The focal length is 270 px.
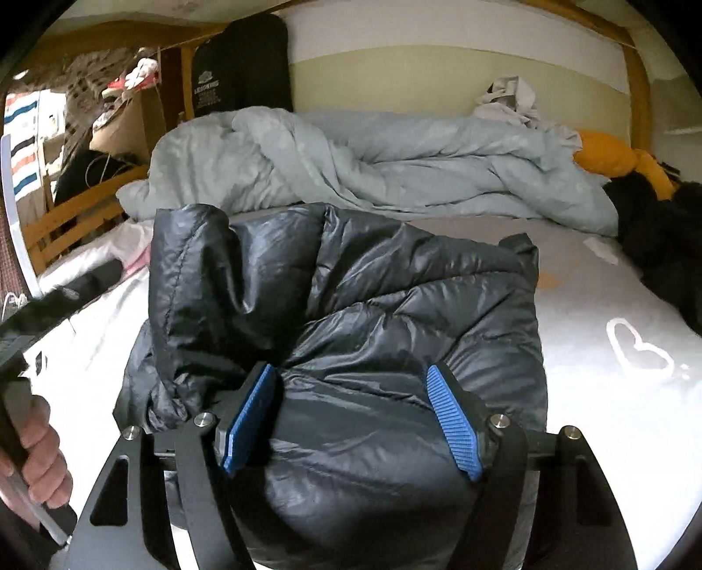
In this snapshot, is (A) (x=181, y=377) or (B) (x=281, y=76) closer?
(A) (x=181, y=377)

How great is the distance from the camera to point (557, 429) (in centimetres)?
16.1

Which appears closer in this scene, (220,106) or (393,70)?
(393,70)

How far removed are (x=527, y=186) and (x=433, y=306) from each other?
58.6 cm

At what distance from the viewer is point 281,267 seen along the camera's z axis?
0.134 meters

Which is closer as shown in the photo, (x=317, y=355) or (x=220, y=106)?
(x=317, y=355)

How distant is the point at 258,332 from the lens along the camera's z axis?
13.1 centimetres

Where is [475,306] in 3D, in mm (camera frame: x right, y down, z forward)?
(71, 6, 140)

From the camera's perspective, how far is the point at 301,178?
1.935ft

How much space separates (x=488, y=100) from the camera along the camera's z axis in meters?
0.610

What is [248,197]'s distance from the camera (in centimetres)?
68.4

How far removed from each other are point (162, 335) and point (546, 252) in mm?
576

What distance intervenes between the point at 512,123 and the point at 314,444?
88.4cm

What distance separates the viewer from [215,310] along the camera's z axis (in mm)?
118

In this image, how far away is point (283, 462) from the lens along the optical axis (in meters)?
0.086

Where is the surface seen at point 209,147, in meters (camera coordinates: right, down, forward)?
(-0.419, -0.447, 0.641)

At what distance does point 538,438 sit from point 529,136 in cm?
68.3
